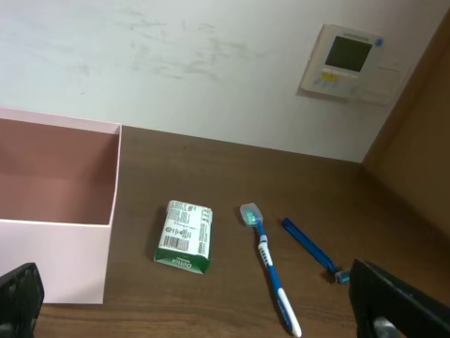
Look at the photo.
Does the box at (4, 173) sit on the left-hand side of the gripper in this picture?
Yep
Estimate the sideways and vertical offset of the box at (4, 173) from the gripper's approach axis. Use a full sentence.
To center the box at (4, 173) on the tool axis, the gripper moves 0.24 m left and 0.10 m down.
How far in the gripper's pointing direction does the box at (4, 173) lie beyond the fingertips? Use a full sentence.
Along the gripper's pointing direction, the box at (4, 173) lies ahead of the fingertips by 0.28 m.
